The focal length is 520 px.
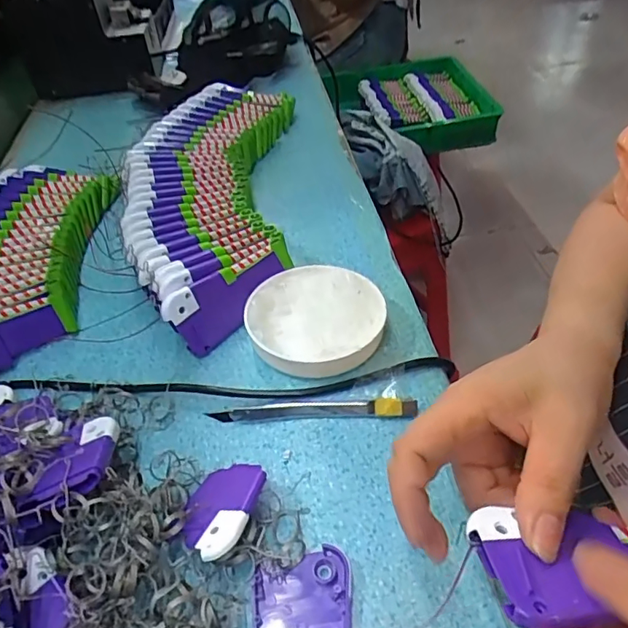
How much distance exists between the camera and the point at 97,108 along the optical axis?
73.2 centimetres

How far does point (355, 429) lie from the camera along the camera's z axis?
349 millimetres

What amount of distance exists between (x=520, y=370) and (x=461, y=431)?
43 millimetres

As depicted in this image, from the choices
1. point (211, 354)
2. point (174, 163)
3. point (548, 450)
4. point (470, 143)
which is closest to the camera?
point (548, 450)

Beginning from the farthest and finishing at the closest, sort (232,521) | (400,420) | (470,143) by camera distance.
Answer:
(470,143) → (400,420) → (232,521)

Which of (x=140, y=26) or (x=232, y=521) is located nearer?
(x=232, y=521)

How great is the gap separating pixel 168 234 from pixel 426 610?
0.33m

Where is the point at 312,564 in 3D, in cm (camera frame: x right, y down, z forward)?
(-0.1, 13.9, 28.3)

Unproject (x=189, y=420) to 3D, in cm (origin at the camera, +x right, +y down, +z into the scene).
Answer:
(-8.8, 7.5, 36.5)

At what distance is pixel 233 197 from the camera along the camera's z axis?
49.8 cm

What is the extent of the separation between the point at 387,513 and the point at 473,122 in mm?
1043

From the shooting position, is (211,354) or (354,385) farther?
(211,354)

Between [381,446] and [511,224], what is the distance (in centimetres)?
144.4

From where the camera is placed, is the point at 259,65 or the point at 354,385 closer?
the point at 354,385

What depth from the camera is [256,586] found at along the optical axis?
279mm

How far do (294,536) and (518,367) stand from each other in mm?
161

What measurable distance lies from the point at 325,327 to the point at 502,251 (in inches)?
52.14

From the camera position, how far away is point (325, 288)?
416 mm

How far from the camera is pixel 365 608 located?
10.75 inches

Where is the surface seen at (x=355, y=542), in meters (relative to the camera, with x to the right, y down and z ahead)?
(0.024, 0.133, 0.298)

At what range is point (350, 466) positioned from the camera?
33.1cm

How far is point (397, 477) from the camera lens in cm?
24.0

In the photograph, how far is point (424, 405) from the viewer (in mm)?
360
